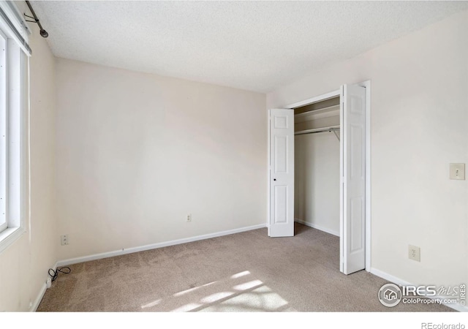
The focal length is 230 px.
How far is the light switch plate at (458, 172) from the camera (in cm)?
192.4
